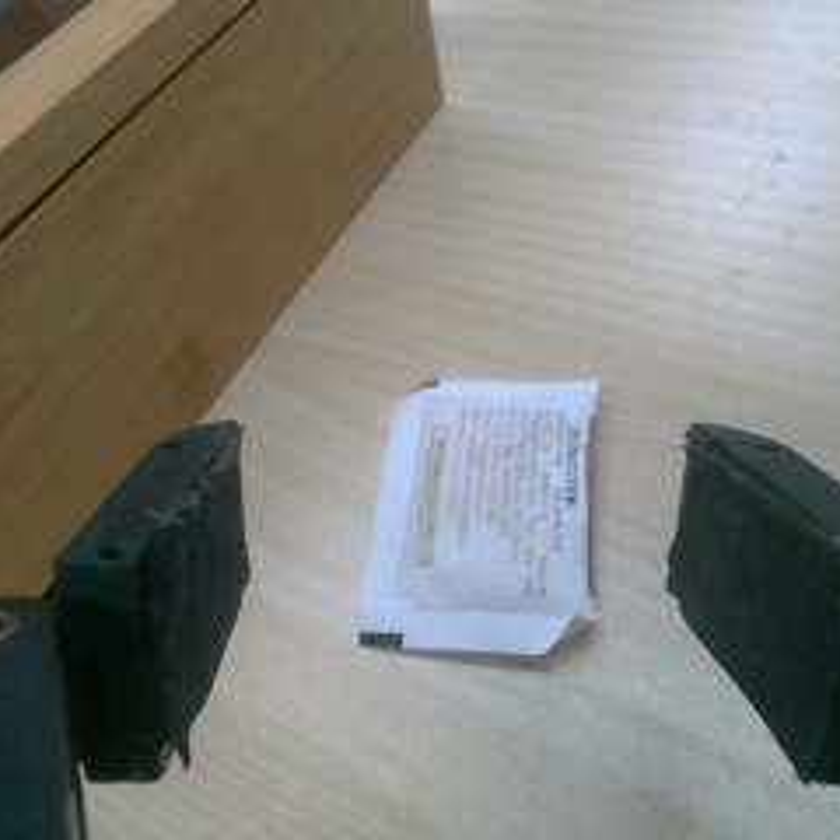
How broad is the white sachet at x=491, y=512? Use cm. 5 centimeters
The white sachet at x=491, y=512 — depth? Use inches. 7 inches
